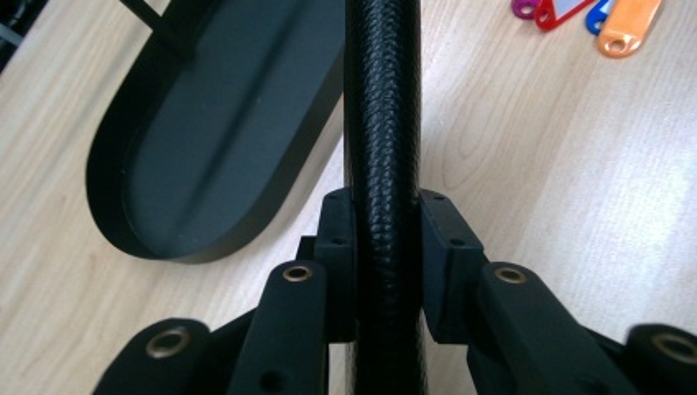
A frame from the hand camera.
Range to the point at column 459, row 186 (centimetres)?
20.9 centimeters
distance from camera to the flat black leather case at column 383, row 124 (centimetres)?
9.3 centimeters
What's the straight distance from the point at column 487, row 288 over to the flat black leather case at column 383, row 124 (centimetres)?
4.7 centimeters
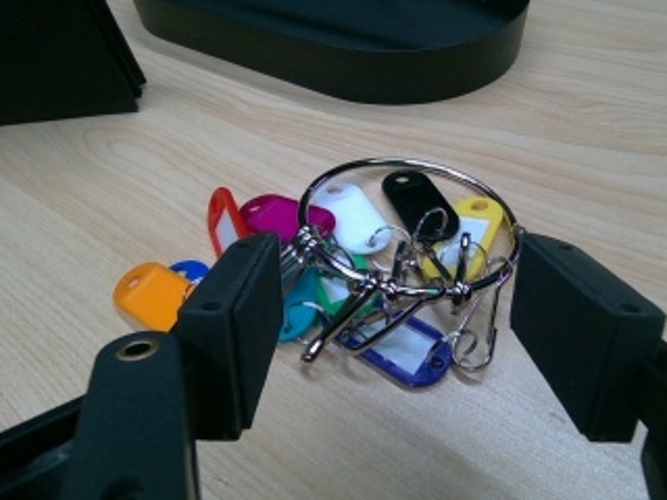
Range to the point at column 599, row 315 (centimetres)?
6.9 centimeters
distance from camera to the point at column 651, row 171 (centimetres)?
19.2 centimeters
What's the straight distance from the point at column 121, row 76 over to the point at column 599, row 315 (centimetres)?
25.6 centimeters
